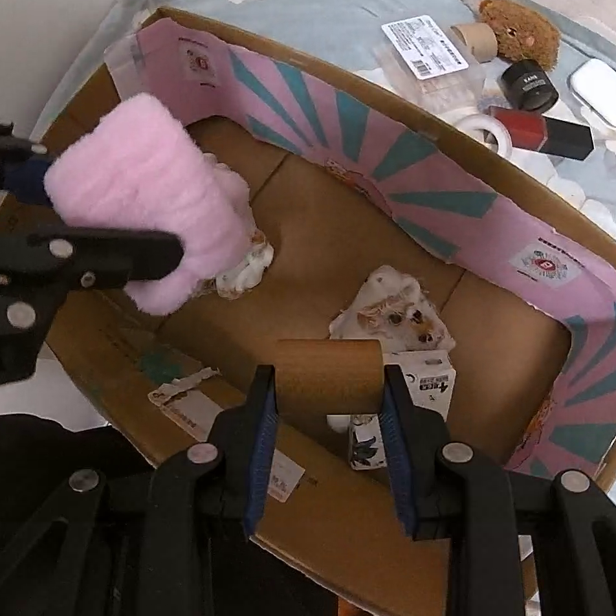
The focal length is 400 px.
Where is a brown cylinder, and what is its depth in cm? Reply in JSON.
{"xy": [330, 374], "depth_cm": 11.1}
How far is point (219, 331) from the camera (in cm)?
24.0
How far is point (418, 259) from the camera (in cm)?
23.2
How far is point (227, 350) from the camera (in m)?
0.24
